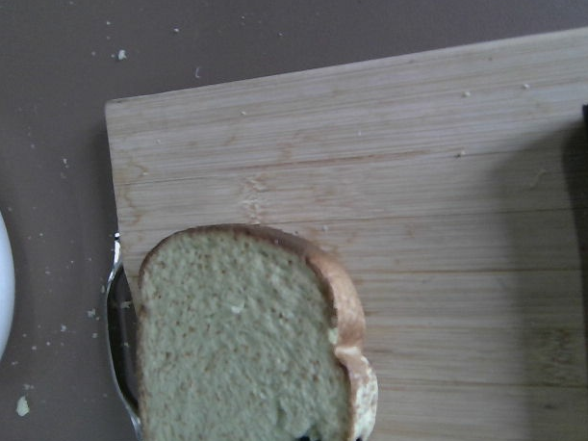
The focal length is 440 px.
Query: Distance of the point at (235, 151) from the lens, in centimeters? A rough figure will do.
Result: 20 cm.
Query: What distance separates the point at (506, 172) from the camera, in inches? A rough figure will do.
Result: 7 in.
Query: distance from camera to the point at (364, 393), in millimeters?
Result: 136 mm.
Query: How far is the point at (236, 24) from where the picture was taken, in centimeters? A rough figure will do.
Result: 21 cm.
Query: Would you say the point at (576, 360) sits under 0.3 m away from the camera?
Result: Yes.
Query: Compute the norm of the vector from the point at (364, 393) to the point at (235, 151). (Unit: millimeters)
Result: 115 mm.
